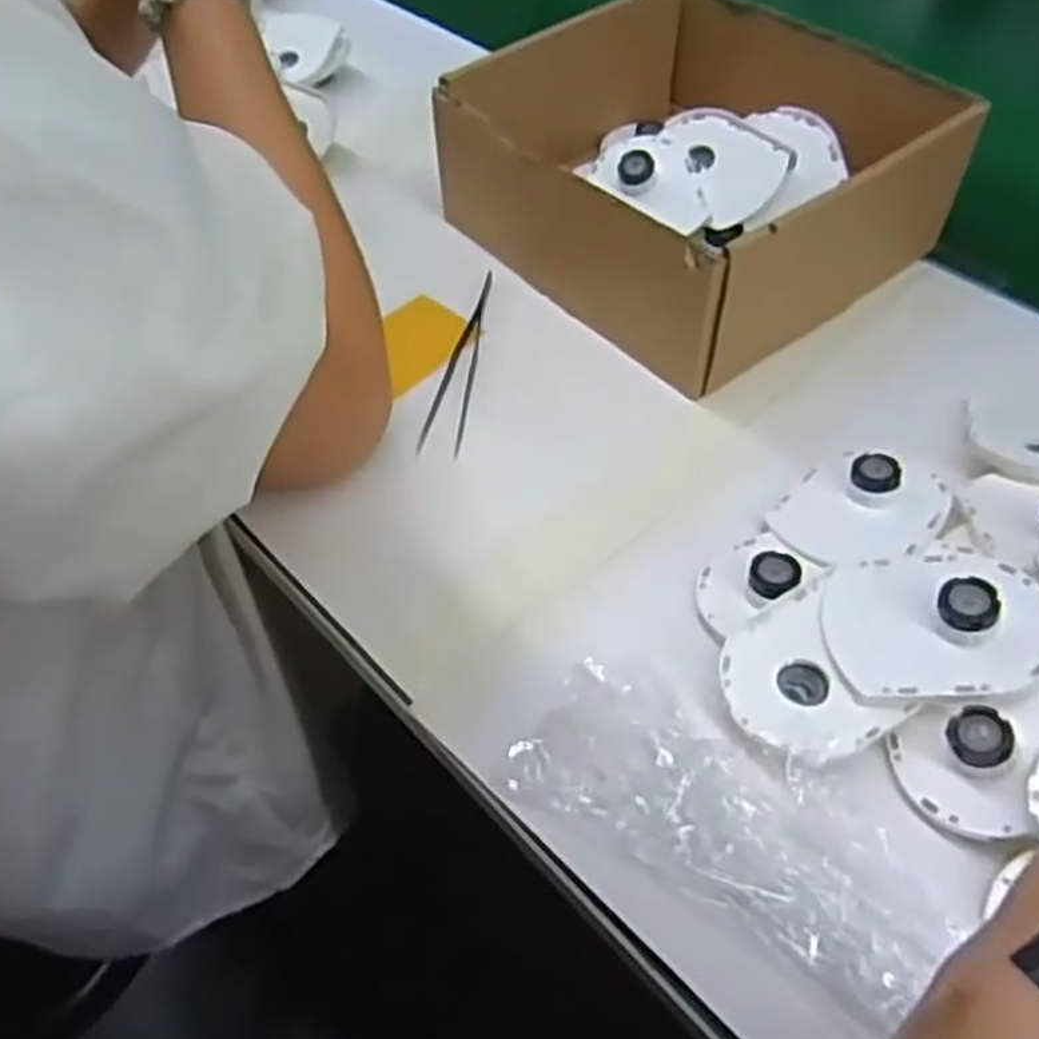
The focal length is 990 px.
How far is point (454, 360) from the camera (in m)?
0.506
